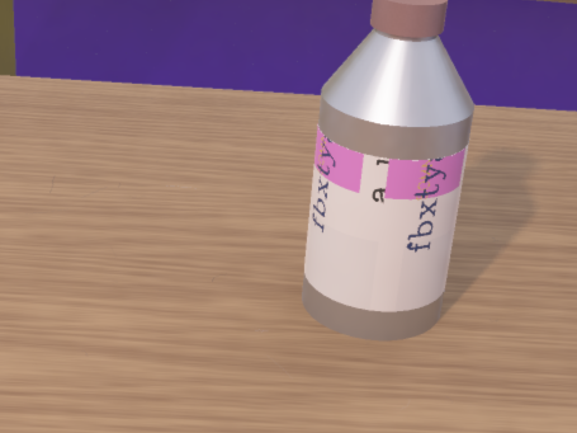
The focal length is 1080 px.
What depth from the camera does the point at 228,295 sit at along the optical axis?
49.8cm

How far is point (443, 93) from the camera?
1.430 ft

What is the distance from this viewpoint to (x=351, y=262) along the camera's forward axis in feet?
1.51

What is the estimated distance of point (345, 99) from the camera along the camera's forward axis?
439 millimetres

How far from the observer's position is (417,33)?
1.411ft

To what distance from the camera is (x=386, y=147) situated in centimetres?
43.4

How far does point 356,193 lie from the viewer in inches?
17.57

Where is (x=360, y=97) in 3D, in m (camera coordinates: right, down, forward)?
(0.029, -0.048, 0.435)

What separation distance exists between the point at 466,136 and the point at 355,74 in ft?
0.17

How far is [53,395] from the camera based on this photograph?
1.378 ft

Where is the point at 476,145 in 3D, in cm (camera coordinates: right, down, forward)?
(11.9, -4.5, 68.6)

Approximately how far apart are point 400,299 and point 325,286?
33mm

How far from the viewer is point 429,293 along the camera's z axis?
1.550 ft

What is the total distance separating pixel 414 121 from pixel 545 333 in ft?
0.42

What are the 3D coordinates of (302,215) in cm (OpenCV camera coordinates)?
(0.7, -0.1, 57.9)
